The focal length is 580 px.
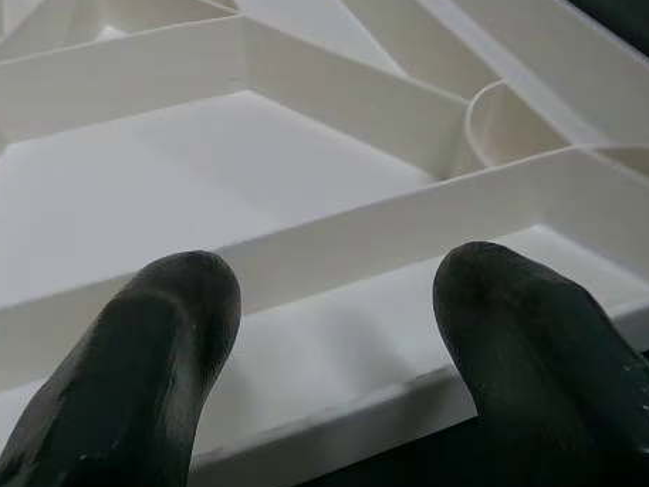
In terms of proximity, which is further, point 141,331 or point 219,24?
point 219,24

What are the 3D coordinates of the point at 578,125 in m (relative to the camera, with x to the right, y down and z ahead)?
(0.063, -0.029, 0.147)

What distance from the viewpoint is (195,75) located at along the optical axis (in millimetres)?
143

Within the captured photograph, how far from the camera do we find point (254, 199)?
128mm

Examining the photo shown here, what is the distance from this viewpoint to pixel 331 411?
0.07 metres

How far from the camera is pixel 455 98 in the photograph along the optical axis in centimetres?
12.2

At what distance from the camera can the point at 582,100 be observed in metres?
0.15

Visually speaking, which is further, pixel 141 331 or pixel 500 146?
pixel 500 146

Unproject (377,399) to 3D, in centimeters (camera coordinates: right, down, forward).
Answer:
(0.7, 2.0, 7.4)

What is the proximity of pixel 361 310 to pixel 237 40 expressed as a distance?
0.250ft

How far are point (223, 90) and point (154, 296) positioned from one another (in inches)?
3.42

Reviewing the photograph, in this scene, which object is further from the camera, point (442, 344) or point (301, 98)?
point (301, 98)

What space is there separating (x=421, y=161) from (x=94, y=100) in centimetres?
8.0

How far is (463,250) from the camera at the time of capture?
0.329 ft

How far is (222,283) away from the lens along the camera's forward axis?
98mm

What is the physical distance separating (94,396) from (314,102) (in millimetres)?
101

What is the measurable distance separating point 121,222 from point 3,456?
0.07 m

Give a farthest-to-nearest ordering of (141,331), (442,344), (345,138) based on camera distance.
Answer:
(345,138), (442,344), (141,331)

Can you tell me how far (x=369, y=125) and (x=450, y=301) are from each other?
5.5 centimetres

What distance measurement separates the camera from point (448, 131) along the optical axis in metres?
0.13

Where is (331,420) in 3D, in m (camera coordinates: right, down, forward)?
(0.001, 0.022, 0.072)

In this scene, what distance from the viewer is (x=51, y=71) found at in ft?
0.42

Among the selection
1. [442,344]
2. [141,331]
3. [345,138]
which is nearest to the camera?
[141,331]
